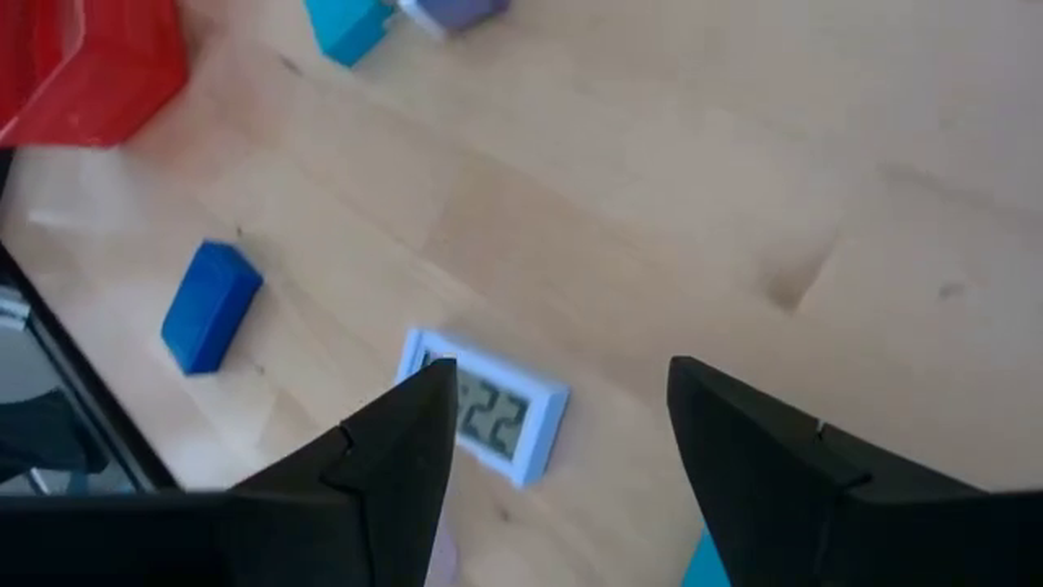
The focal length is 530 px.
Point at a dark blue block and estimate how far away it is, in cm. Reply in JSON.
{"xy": [222, 279], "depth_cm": 25.8}
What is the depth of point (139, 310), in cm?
32.3
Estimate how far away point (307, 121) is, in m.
0.259
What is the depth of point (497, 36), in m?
0.208
